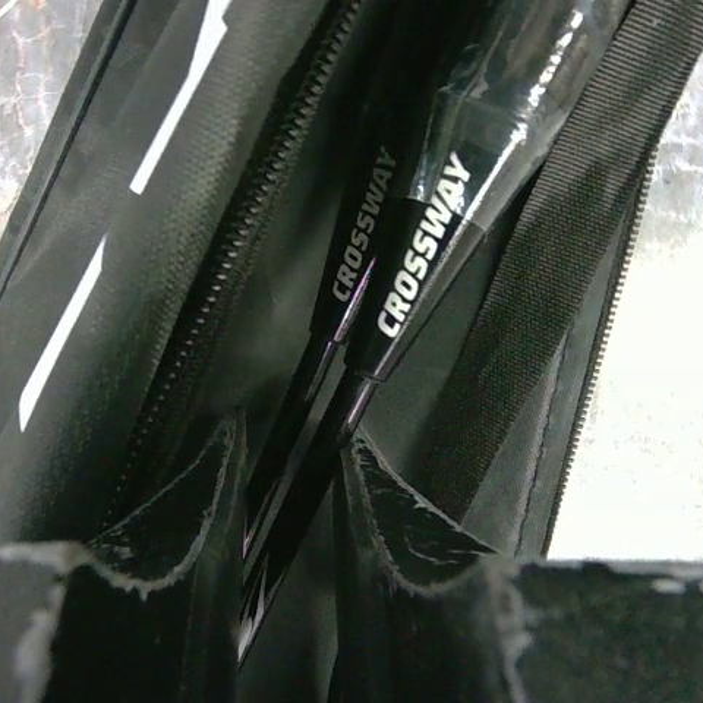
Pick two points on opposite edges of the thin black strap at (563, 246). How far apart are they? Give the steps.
Real span ≈ 1.9 cm
Edge pixels: (517, 224), (597, 263)
Span in the image = √((597 - 517)² + (263 - 224)²) = 89 px
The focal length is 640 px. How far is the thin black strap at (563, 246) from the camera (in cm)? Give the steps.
Depth = focal length · real span / span in the image = 640 · 1.9 / 89 = 13.7 cm
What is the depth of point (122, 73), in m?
0.130
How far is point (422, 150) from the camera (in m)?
0.108
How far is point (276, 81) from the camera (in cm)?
10.9
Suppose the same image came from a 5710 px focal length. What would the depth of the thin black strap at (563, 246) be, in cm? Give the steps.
Depth = focal length · real span / span in the image = 5710 · 1.9 / 89 = 121.9 cm
